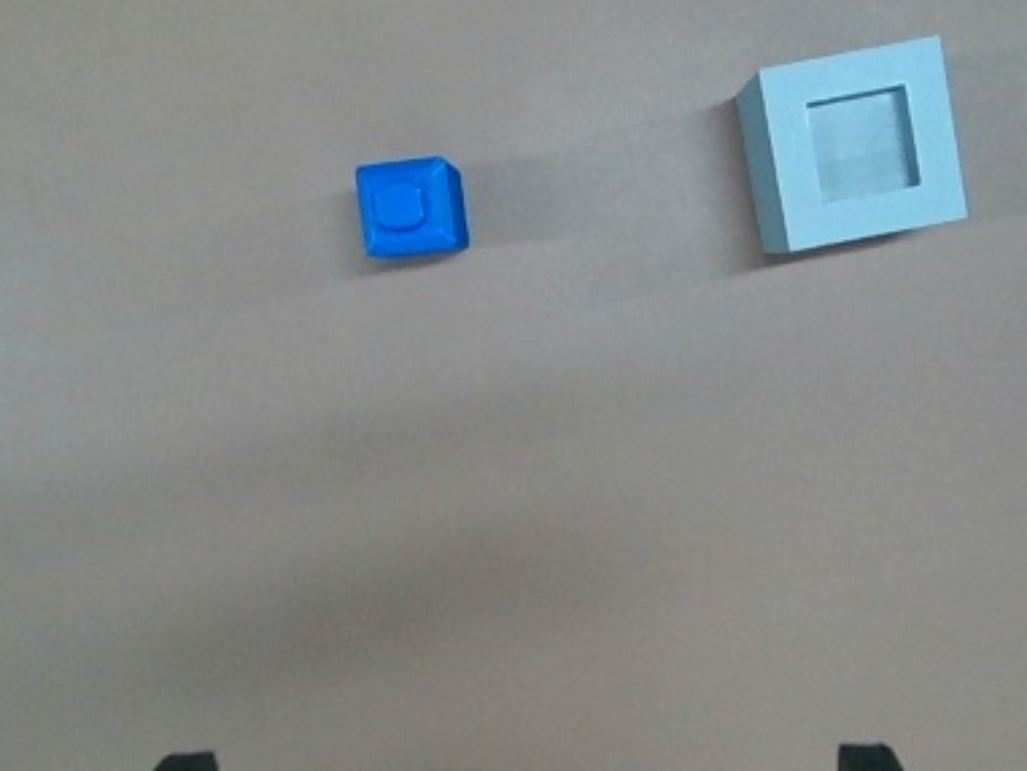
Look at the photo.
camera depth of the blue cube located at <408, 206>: 50.9 centimeters
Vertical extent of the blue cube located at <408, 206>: 8.1 centimeters
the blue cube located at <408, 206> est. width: 5.0 centimeters
